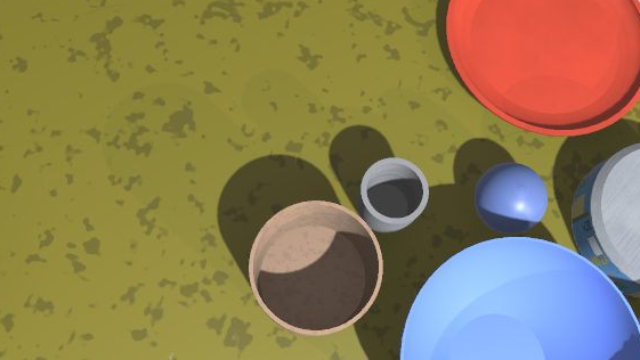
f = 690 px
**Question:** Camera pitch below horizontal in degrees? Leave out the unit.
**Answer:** 74

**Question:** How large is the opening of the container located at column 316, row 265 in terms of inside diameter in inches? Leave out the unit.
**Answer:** 2.4

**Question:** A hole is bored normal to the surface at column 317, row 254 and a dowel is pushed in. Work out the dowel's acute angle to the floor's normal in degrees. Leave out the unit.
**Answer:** 0

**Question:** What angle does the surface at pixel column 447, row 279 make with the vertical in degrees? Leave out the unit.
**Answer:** 30

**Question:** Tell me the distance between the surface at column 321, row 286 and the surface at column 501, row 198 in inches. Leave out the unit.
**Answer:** 4.2

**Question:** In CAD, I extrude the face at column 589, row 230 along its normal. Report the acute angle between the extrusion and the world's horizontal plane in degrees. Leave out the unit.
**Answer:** 1

